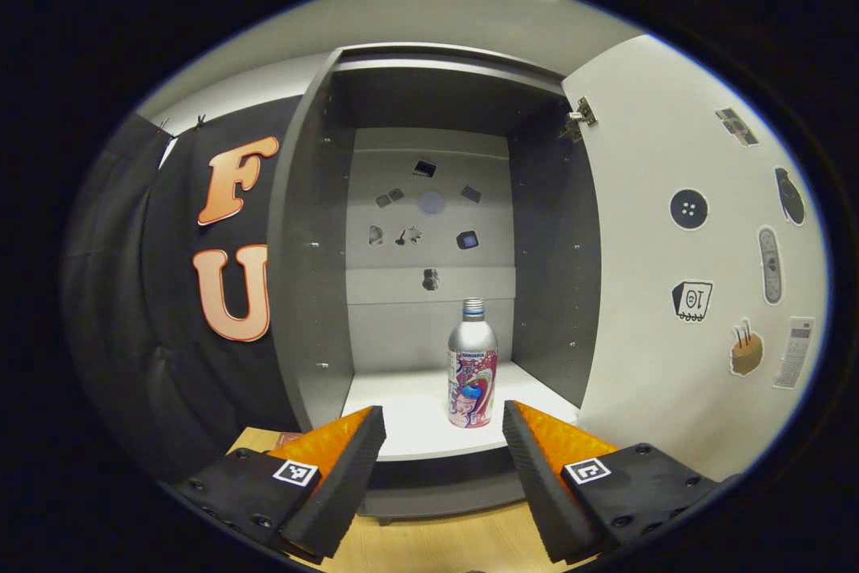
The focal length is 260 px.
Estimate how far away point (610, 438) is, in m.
0.228
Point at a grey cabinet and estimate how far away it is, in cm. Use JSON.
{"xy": [308, 320], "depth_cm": 26.6}
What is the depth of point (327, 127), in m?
0.267
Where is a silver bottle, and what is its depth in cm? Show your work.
Pixel: (472, 369)
Endpoints: (448, 363), (496, 363)
Span in pixels = 496 − 448 = 48 px
Physical span ≈ 6.1 cm
Depth = focal length × physical span / span in pixels = 260 × 6.1 / 48 = 33.0 cm
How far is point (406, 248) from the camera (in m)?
0.518
